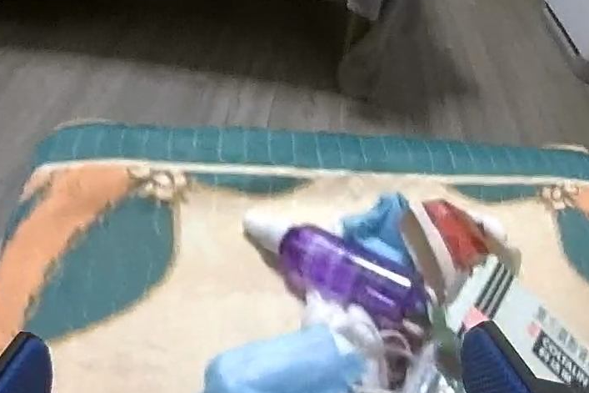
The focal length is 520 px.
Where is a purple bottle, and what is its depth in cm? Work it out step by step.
Position in the image: (320, 263)
Opposite edges: (321, 295), (345, 240)
Apparent span = sqrt((345 - 321)^2 + (295 - 240)^2) = 60 px
Physical span: about 3.6 cm
Depth = focal length * physical span / apparent span = 520 * 3.6 / 60 = 31.2 cm
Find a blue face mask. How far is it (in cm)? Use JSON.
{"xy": [268, 390], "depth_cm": 23.5}
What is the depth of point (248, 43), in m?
0.971
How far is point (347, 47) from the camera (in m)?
0.872
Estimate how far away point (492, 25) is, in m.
1.179
